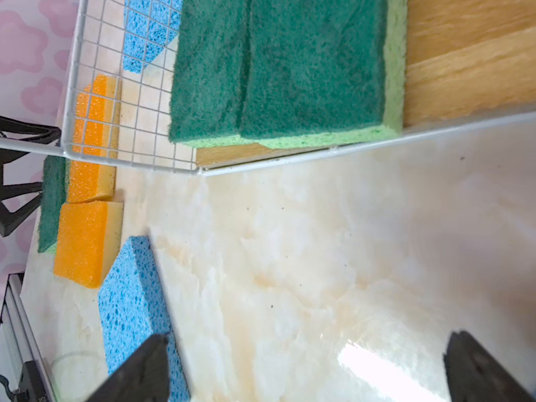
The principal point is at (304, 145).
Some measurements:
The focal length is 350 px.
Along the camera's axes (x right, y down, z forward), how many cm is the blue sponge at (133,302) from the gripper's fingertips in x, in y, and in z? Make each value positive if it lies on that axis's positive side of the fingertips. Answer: -12.4, 5.0, 15.8
